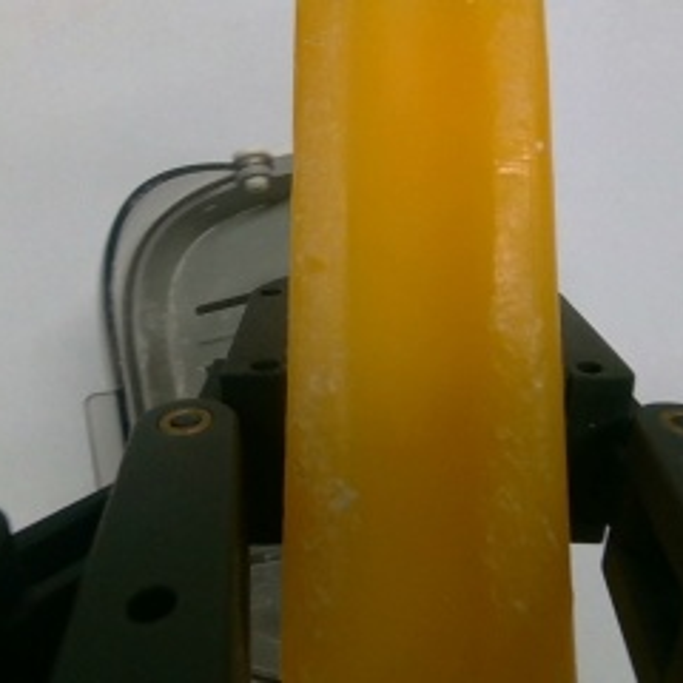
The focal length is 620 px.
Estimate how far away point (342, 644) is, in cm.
6.9
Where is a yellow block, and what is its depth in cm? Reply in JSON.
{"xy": [425, 590], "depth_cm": 6.9}
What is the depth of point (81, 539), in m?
0.07
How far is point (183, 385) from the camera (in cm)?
15.9
